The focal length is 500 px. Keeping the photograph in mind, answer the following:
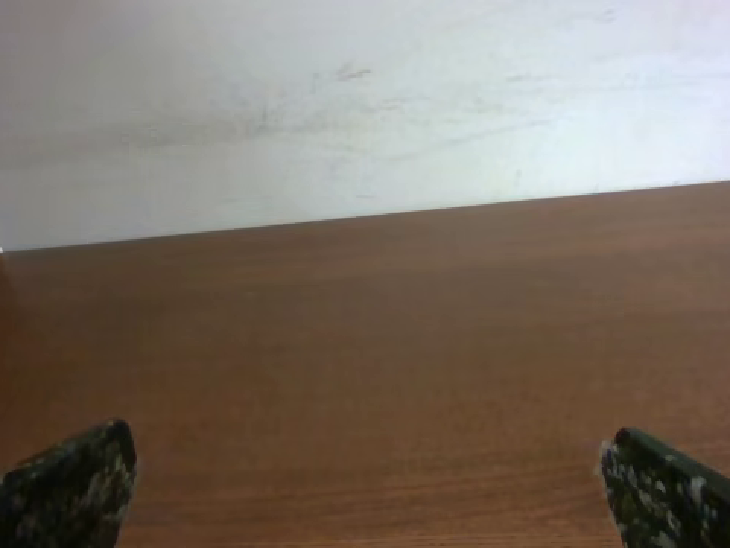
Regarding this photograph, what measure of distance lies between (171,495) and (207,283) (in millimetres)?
266

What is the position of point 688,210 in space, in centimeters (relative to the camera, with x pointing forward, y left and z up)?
(52.9, -35.6, 7.0)

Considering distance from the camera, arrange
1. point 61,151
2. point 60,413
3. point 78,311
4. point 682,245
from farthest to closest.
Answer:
point 61,151, point 78,311, point 682,245, point 60,413

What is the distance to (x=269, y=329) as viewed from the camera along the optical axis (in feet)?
1.45

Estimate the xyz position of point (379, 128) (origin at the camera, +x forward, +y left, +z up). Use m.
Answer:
(0.577, -0.017, 0.170)

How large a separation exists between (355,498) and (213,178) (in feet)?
1.50

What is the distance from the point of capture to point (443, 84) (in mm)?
548

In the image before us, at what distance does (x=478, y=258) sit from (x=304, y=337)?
19.7 centimetres

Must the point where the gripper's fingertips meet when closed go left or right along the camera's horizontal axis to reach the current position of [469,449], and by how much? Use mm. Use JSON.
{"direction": "right", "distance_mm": 62}

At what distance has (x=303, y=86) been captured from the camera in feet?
1.83

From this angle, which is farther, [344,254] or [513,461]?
[344,254]

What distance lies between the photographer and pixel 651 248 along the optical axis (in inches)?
18.52

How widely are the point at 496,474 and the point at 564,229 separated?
331mm

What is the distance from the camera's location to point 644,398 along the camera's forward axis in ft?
1.03

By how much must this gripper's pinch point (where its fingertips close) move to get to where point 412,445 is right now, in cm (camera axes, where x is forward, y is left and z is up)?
(21.4, -2.8, -7.4)

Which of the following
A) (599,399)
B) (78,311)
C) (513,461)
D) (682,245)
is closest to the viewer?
(513,461)

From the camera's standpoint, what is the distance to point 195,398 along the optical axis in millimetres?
376

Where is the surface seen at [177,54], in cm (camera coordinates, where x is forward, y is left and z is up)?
(55.0, 20.7, 24.3)

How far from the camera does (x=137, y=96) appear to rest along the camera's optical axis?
1.892 feet

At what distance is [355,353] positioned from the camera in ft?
1.30

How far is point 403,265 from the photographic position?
509mm

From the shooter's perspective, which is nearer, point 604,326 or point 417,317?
point 604,326

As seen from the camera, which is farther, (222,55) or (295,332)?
(222,55)

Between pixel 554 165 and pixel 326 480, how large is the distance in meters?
0.46

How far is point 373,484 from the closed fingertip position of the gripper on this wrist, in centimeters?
21.2

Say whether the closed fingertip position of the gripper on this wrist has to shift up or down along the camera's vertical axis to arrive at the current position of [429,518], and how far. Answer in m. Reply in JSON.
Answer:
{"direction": "down", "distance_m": 0.098}

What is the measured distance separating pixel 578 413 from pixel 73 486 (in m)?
0.30
